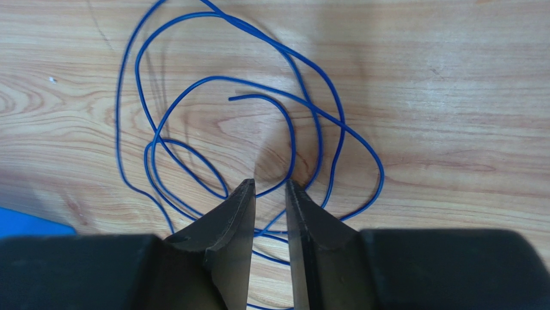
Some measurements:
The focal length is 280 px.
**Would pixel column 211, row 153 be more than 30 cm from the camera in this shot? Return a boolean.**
False

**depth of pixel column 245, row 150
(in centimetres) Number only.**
15.0

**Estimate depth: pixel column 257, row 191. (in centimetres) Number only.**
16.1

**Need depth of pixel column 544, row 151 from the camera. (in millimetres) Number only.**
107

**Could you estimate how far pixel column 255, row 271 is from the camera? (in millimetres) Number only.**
198

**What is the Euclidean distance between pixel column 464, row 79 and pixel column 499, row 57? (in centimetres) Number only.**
1.2

